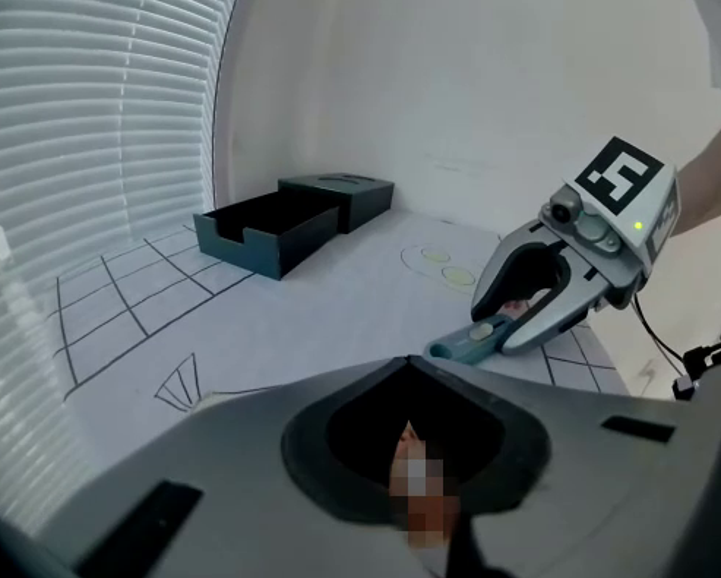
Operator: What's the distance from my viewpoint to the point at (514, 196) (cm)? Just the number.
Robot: 39.2
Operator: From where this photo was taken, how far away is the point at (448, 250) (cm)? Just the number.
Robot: 33.6
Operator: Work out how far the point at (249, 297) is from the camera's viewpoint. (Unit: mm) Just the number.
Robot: 198
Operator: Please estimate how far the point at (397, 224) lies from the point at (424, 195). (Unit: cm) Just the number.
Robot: 13.8
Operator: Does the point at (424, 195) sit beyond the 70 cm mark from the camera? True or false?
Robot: False
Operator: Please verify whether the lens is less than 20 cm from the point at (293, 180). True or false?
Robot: False
